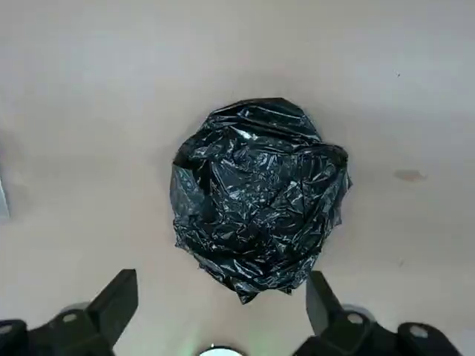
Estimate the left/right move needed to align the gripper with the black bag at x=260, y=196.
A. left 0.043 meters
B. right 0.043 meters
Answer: B
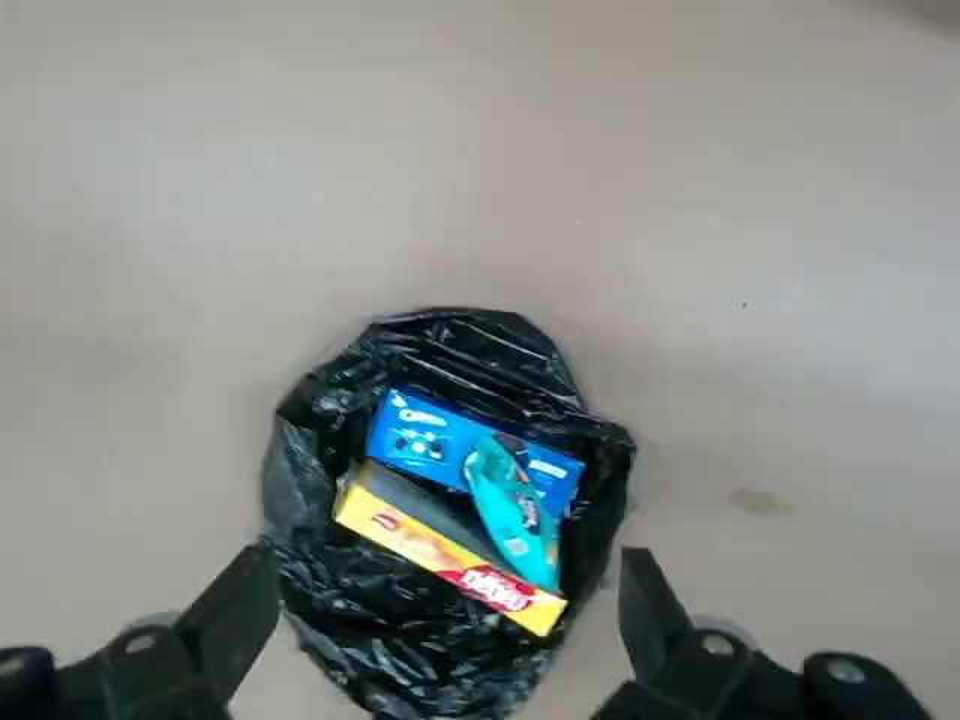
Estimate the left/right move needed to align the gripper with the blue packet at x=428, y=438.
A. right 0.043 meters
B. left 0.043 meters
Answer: B
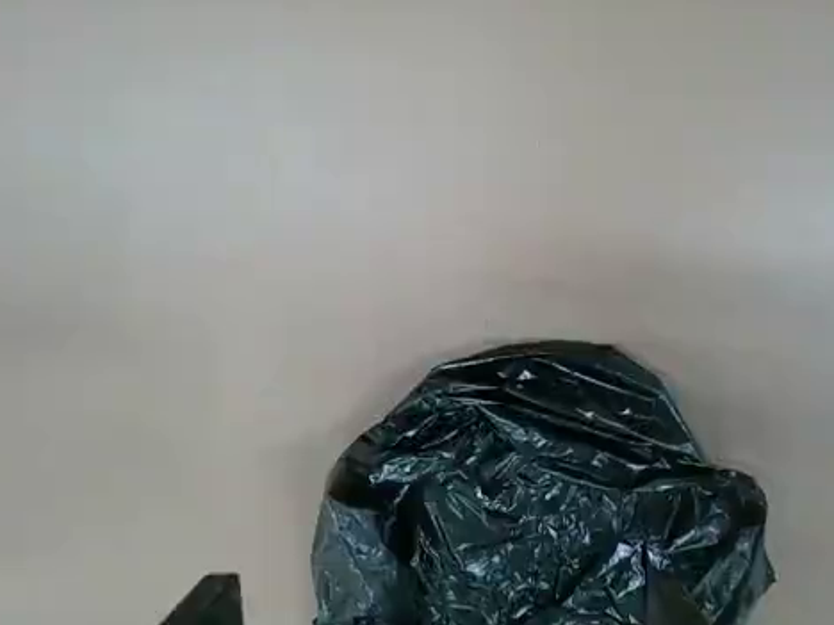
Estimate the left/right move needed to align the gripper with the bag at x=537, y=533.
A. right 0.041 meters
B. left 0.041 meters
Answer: A
